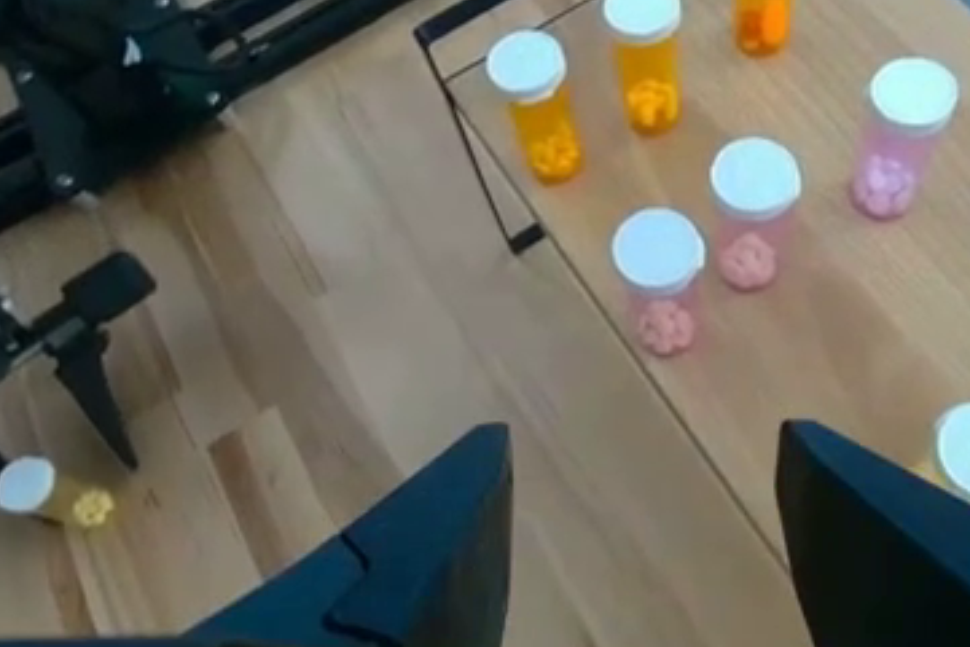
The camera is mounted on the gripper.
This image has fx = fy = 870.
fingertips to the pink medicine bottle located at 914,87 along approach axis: 0.18 metres
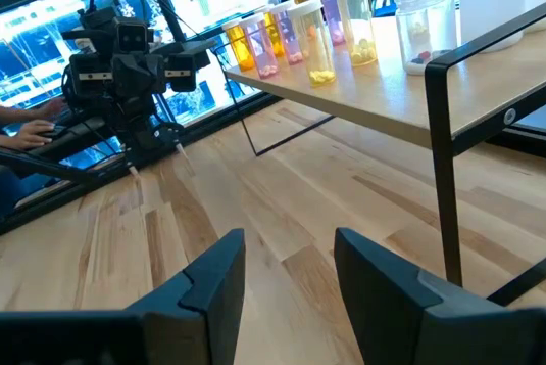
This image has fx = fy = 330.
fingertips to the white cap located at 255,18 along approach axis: 0.33 metres
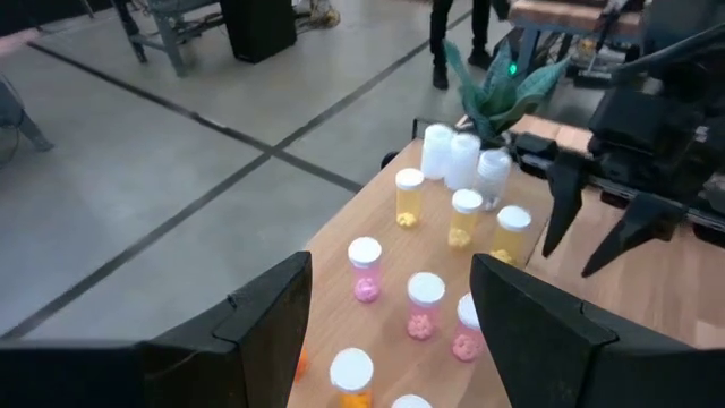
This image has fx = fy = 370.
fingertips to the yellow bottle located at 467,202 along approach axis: 0.23 metres
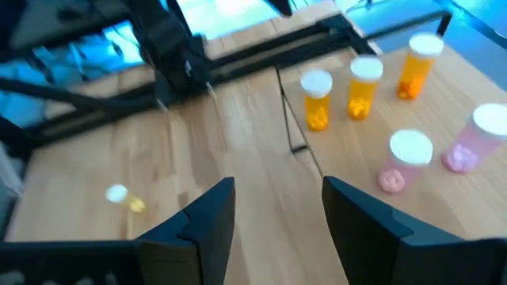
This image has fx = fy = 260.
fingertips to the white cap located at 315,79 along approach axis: 0.13 metres
